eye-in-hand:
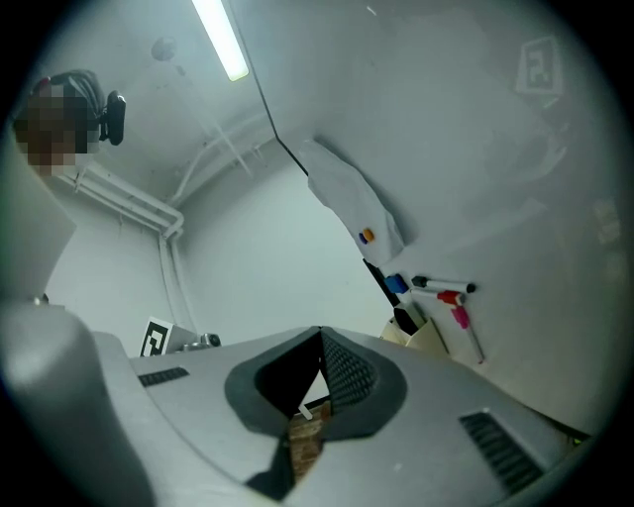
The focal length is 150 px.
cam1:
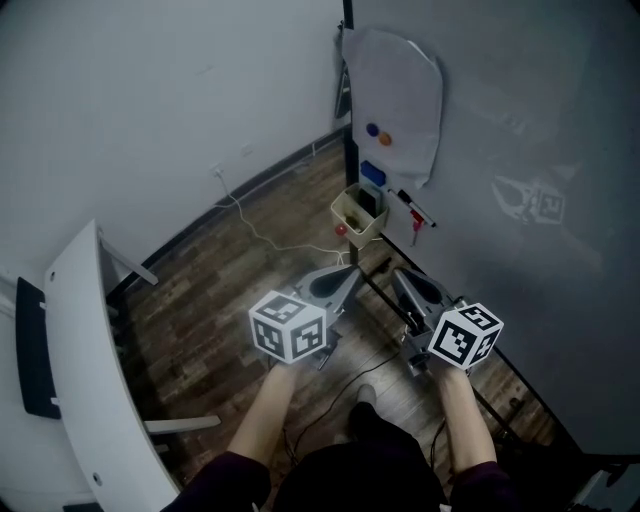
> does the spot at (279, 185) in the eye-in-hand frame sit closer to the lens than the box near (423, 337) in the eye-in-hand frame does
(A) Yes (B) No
B
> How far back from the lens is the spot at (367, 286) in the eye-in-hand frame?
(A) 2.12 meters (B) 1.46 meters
B
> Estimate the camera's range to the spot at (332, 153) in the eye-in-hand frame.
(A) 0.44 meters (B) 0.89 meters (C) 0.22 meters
C
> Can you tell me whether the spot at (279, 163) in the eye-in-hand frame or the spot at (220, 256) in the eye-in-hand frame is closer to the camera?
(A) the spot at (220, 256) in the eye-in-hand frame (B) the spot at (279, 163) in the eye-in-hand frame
A
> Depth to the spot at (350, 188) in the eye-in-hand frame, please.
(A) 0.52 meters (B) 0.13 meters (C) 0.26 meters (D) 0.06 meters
C
